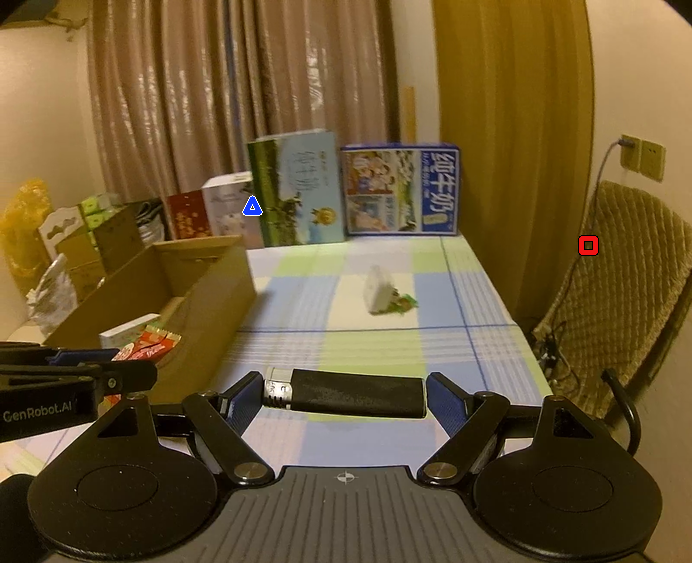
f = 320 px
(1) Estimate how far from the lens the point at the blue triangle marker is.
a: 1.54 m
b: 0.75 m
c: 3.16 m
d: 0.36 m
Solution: b
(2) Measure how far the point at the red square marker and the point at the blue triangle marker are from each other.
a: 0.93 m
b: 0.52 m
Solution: a
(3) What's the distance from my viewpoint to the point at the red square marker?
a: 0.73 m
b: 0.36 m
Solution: a
